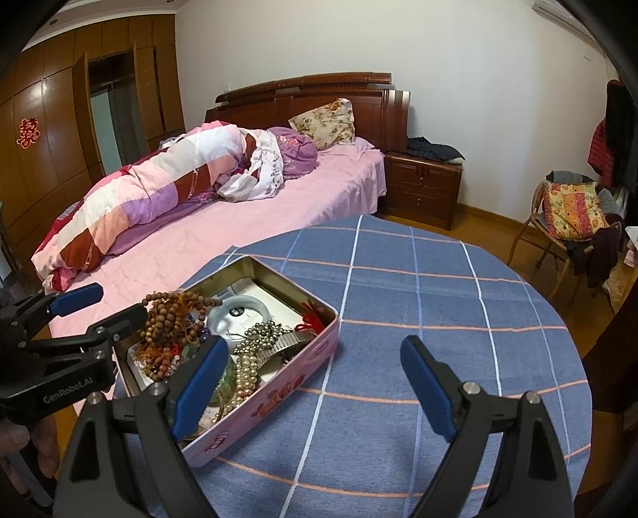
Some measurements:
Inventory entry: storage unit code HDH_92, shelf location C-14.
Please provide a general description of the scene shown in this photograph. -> The photograph shows a bedroom with a wooden-framed bed, a bedside cabinet, wood-panelled wardrobes and a chair piled with clothing and a cushion. In the foreground, open gripper jaws extend over a round surface covered with fabric, on which an open box of beads and bangles rests.
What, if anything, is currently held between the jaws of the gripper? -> The gripper is not holding anything; its jaws are open and empty.
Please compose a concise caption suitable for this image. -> A robotic gripper approaches an open box of jewellery in a lived-in bedroom.
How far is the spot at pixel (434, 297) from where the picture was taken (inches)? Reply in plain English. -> From the lens, the spot at pixel (434, 297) is about 11.0 in away.
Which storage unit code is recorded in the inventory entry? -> The recorded storage unit code is HDH_92.
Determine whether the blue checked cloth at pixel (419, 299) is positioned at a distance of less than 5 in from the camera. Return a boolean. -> False
